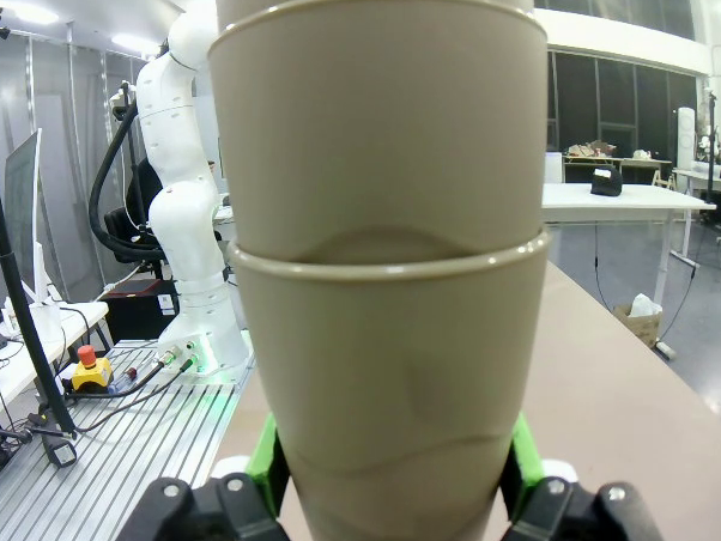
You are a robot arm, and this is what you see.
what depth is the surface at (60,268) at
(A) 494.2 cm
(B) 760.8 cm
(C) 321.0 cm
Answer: C
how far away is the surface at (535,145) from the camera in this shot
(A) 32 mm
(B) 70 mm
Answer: B
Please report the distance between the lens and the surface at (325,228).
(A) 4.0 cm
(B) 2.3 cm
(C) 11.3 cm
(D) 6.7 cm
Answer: D
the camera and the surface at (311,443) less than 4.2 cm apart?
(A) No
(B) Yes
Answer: A
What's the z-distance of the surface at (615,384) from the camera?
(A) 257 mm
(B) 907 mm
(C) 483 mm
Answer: C
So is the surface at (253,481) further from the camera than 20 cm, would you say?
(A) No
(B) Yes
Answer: A
